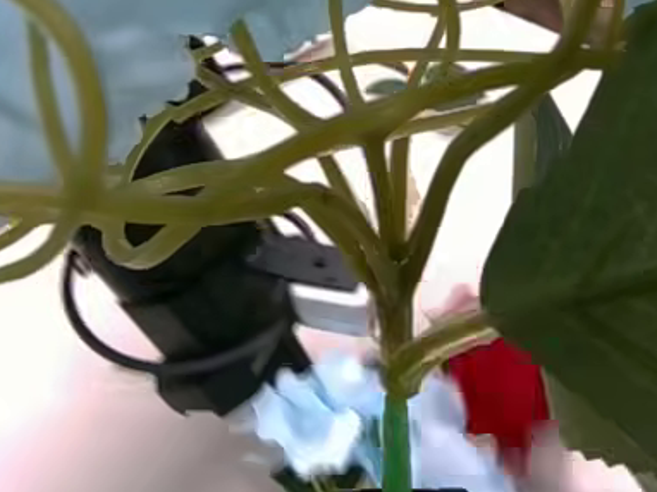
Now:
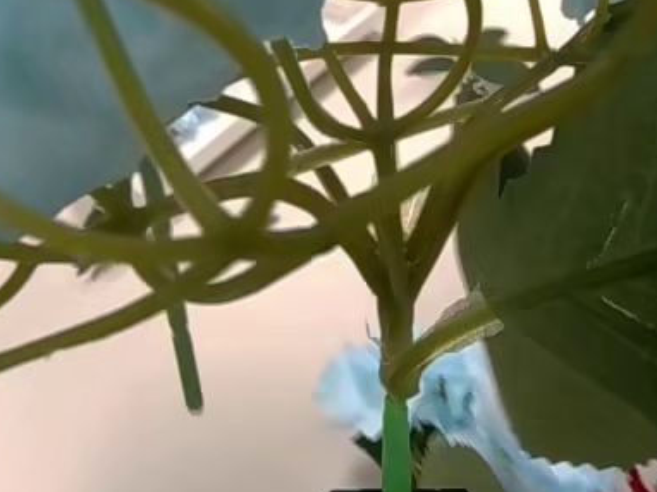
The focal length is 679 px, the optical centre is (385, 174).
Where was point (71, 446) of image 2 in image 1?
out of view
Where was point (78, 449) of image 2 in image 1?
out of view
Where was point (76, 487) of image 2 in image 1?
out of view
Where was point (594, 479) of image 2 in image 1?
out of view
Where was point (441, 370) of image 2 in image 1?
[374, 418]
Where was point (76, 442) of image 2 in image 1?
out of view
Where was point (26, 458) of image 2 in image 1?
out of view
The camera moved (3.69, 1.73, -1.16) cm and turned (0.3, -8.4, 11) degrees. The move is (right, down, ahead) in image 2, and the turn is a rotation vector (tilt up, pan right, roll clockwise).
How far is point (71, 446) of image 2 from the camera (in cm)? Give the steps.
Same point in image 1: out of view, so can't triangulate
Depth by eye ~ 52.3 cm
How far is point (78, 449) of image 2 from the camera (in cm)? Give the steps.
Same point in image 1: out of view, so can't triangulate
Depth by eye ~ 51.6 cm
